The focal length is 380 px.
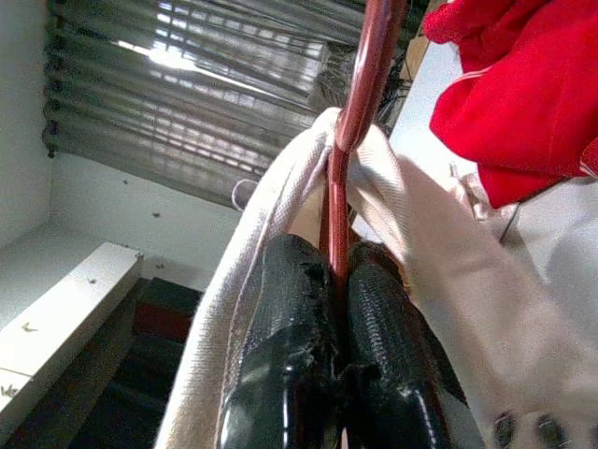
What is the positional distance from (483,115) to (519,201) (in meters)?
0.07

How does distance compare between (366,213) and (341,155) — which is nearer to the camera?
(341,155)

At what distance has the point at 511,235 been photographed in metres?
0.27

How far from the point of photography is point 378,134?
0.12 meters

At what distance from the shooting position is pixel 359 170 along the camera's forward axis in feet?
0.40

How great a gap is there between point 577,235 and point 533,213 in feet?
0.15

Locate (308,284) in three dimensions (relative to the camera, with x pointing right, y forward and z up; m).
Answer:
(0.002, 0.068, -0.011)

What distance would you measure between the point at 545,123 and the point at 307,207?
0.16 metres

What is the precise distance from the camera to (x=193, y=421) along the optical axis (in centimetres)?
7.9

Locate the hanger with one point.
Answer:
(367, 65)

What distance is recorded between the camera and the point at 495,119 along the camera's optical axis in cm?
23.3

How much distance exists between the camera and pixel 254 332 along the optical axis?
0.06m

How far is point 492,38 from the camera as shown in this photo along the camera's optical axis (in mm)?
321

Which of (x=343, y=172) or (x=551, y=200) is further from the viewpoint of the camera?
(x=551, y=200)

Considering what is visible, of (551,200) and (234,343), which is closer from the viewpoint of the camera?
(234,343)

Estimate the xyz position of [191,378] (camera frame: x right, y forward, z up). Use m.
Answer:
(-0.024, 0.086, -0.035)

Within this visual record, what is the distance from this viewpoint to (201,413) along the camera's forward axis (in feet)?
0.27

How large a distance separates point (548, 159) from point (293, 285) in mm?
201
